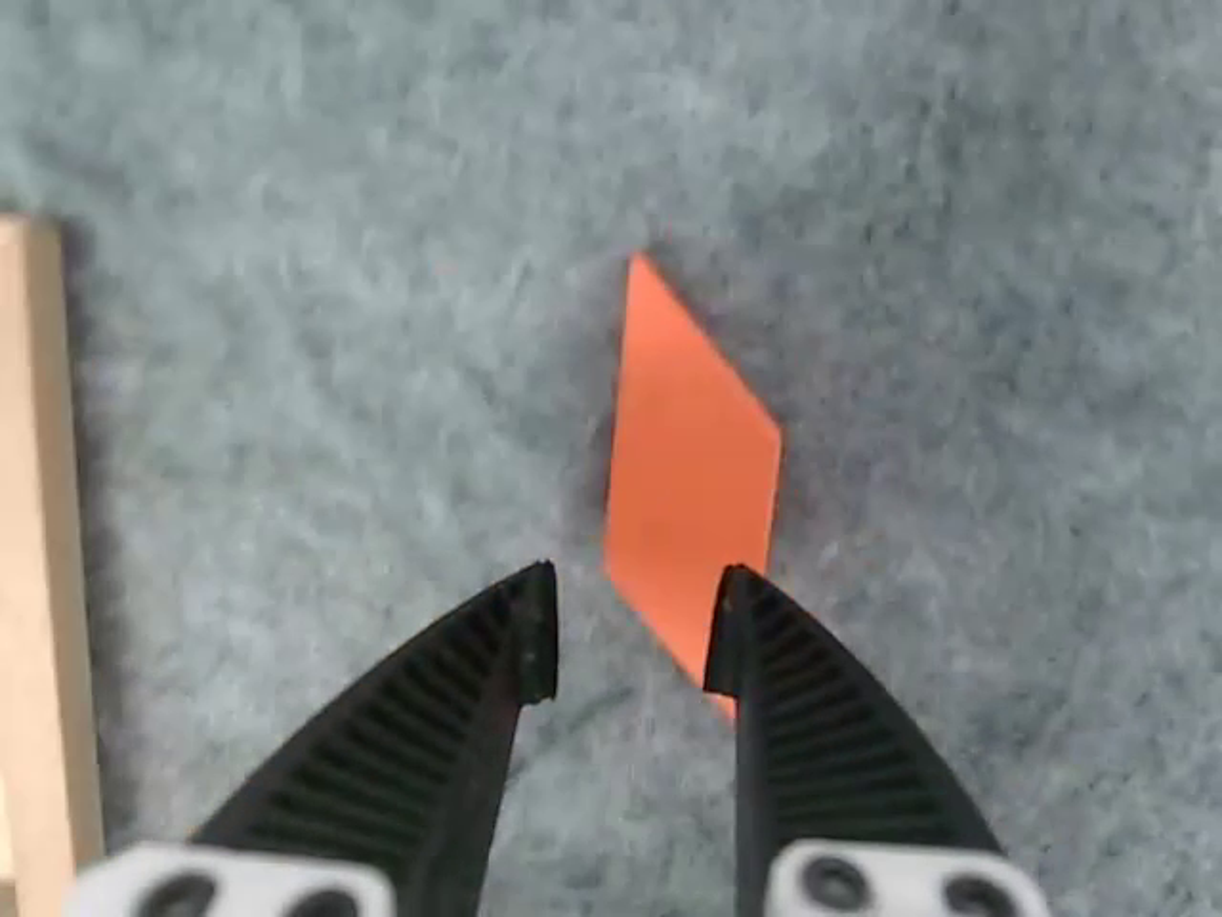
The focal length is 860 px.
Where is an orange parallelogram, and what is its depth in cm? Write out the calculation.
Location: (692, 480)
Edge pixels: (609, 463), (778, 480)
Apparent span = sqrt((778 - 609)**2 + (480 - 463)**2) = 170 px
Real span ~ 2.7 cm
Depth = focal length * real span / apparent span = 860 * 2.7 / 170 = 13.7 cm
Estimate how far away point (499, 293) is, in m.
0.13
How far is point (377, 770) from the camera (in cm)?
8.7
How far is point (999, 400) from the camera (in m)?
0.13
